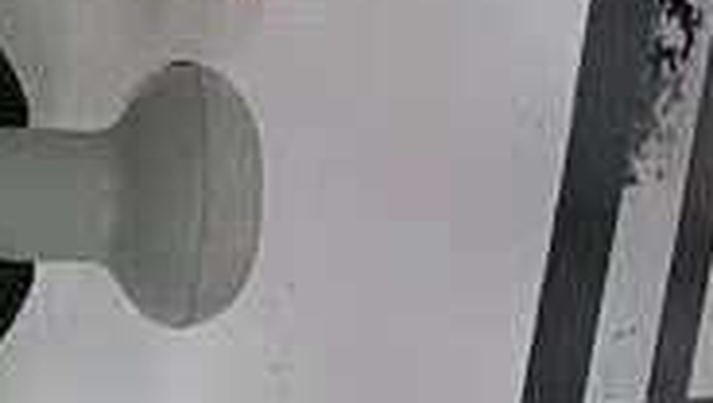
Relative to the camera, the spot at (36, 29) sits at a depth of 0.26 metres.
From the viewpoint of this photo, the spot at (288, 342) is 0.37 metres away.
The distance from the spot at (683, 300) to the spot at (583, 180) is 0.82 metres.
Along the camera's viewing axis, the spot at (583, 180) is 2.13 metres out.
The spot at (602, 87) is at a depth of 2.13 metres.
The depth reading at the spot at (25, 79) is 0.26 metres.
